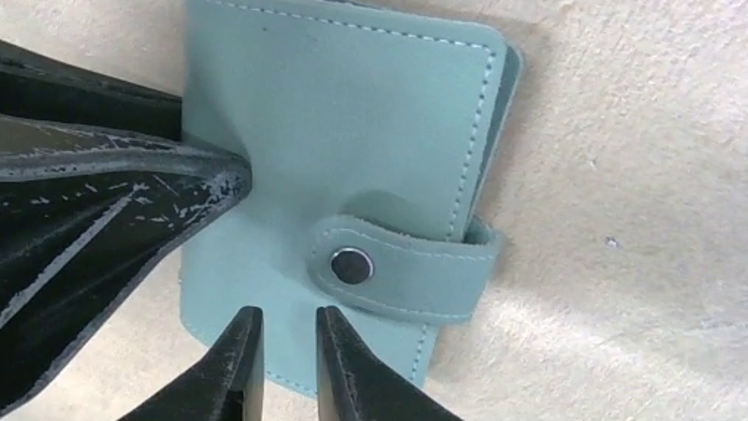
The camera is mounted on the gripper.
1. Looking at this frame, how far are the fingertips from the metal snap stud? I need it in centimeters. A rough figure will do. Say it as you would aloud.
Two centimetres.
